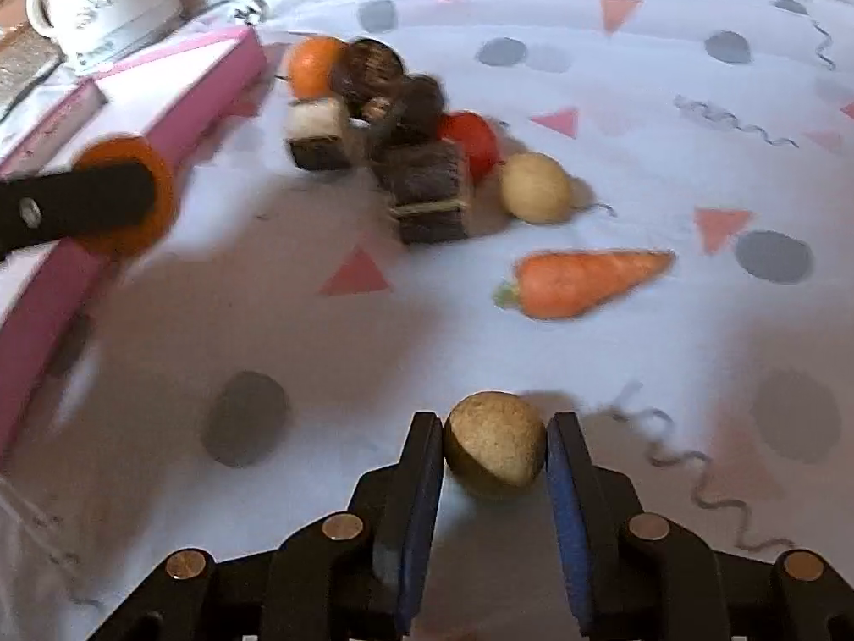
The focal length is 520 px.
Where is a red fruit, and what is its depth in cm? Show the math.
Pixel: (464, 126)
Edge pixels: (450, 113), (493, 167)
Size in the image = sqrt((493 - 450)^2 + (167 - 113)^2) = 69 px
Real size ≈ 2.8 cm
Distance = focal length * real size / size in the image = 520 * 2.8 / 69 = 21.1 cm
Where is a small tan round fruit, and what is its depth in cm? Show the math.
Pixel: (493, 436)
Edge pixels: (495, 391), (495, 498)
Size in the image = 498 - 391 = 107 px
Real size ≈ 2.5 cm
Distance = focal length * real size / size in the image = 520 * 2.5 / 107 = 12.1 cm
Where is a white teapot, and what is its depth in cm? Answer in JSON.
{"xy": [107, 0], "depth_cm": 35.1}
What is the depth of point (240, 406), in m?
0.14
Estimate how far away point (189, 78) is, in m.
0.31
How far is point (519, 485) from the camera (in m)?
0.11
